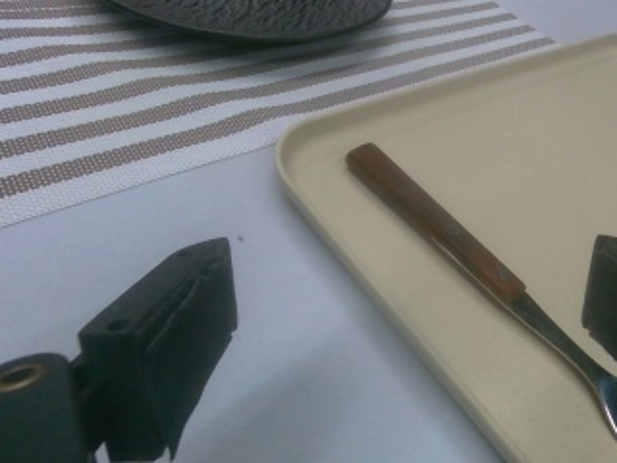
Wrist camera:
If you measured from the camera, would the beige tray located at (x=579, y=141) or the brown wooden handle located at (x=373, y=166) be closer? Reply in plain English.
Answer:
The beige tray located at (x=579, y=141) and the brown wooden handle located at (x=373, y=166) differ in depth, and the closer of them is the brown wooden handle.
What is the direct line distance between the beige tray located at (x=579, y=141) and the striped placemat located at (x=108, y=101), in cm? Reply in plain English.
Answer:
Taking depth into account, the beige tray located at (x=579, y=141) and the striped placemat located at (x=108, y=101) are 26.7 centimetres apart.
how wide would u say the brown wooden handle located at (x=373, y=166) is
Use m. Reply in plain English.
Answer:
The estimated width of the brown wooden handle located at (x=373, y=166) is 0.015 metres.
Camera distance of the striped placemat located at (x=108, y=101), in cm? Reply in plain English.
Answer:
Along the camera's viewing axis, the striped placemat located at (x=108, y=101) is 20.4 centimetres out.
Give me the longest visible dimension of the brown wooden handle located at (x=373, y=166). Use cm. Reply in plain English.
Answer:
From one end to the other, the brown wooden handle located at (x=373, y=166) is roughly 9.7 centimetres.
